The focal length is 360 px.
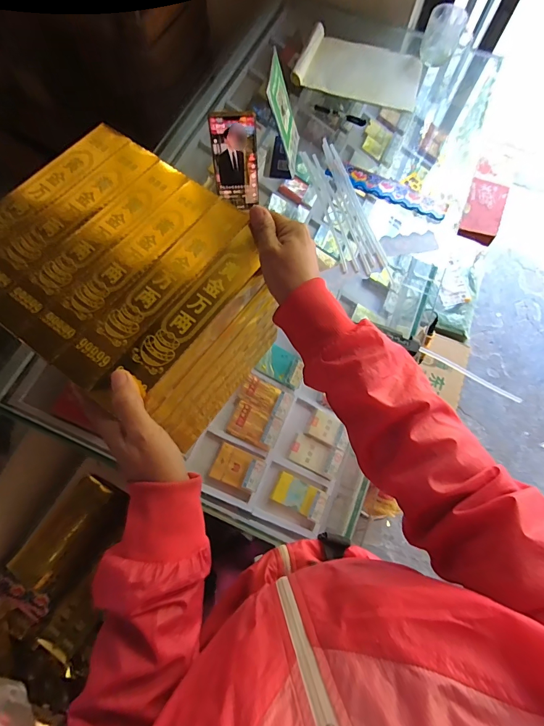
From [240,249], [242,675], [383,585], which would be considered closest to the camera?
[242,675]

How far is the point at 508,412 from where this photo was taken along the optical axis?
1.339 m

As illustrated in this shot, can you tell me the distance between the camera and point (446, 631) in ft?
0.656

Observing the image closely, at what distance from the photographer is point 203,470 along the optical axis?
64.5cm

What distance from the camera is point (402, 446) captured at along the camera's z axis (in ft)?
0.973

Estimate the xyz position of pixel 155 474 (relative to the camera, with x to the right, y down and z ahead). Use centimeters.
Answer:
(-9.2, 8.8, 28.2)

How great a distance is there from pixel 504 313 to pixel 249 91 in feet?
4.213

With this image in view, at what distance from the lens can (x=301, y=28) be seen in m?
0.878

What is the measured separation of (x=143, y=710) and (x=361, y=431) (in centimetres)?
25.6

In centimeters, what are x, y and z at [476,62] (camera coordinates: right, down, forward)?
(48.5, -71.3, 84.7)

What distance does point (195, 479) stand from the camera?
312 millimetres

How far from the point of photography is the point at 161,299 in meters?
0.334

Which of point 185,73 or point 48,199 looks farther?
point 185,73

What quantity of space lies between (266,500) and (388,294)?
1.735 feet

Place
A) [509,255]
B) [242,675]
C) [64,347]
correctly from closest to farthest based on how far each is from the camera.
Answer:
[242,675] → [64,347] → [509,255]

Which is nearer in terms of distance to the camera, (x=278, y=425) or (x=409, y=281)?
(x=278, y=425)

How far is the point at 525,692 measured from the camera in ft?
0.552

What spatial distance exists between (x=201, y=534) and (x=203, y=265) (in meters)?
0.245

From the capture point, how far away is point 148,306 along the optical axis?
33.1 centimetres

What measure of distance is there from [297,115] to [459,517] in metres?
0.940

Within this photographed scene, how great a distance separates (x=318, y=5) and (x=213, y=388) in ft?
3.400

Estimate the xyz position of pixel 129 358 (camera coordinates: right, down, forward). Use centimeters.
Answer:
(-12.6, -0.4, 31.4)

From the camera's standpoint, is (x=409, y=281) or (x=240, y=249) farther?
(x=409, y=281)
